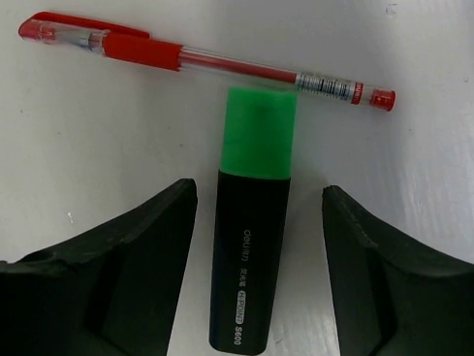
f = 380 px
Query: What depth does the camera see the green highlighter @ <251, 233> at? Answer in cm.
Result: 14.1 centimeters
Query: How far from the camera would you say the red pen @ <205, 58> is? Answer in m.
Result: 0.149 meters
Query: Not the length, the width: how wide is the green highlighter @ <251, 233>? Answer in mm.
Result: 26 millimeters
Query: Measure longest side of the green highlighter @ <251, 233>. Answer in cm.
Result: 10.4 centimeters
